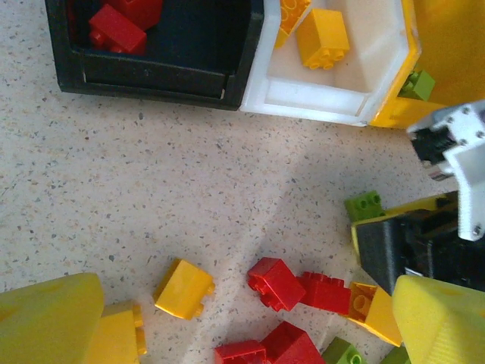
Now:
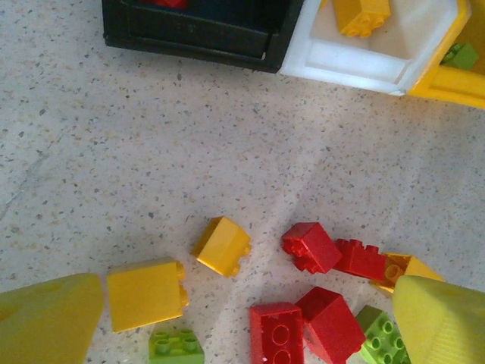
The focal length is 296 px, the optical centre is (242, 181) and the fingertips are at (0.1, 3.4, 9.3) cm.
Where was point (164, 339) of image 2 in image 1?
out of view
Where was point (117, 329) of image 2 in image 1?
out of view
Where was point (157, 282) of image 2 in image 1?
[112, 332]
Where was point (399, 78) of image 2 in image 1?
[360, 111]
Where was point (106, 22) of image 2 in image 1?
[59, 69]
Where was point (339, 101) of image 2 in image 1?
[304, 132]
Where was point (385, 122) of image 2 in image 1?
[351, 151]
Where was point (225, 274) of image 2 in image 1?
[186, 317]
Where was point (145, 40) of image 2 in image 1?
[100, 85]
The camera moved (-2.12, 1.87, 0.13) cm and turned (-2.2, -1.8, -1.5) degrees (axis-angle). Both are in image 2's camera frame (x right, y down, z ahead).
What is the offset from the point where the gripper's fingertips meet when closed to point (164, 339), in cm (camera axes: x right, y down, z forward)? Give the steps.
Same point in image 1: out of view, so can't triangulate
Depth ≈ 18.4 cm
Right of the camera = (x − centre x) × depth ÷ focal length = (164 − 242) × 18.4 ÷ 296 = -4.8 cm
Down from the camera = (y − centre y) × depth ÷ focal length = (339 − 181) × 18.4 ÷ 296 = 9.8 cm
From the fingertips = (right, down, depth) − fingertips = (-4.8, 9.8, 18.4) − (0.1, 3.4, 9.3) = (-4.9, 6.4, 9.1) cm
Between the fingers? no
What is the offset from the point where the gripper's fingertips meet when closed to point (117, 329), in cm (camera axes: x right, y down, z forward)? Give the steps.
Same point in image 1: out of view, so can't triangulate
Depth ≈ 16.0 cm
Right of the camera = (x − centre x) × depth ÷ focal length = (117 − 242) × 16.0 ÷ 296 = -6.8 cm
Down from the camera = (y − centre y) × depth ÷ focal length = (329 − 181) × 16.0 ÷ 296 = 8.0 cm
From the fingertips = (right, down, depth) − fingertips = (-6.8, 8.0, 16.0) − (0.1, 3.4, 9.3) = (-6.9, 4.6, 6.7) cm
Between the fingers? no
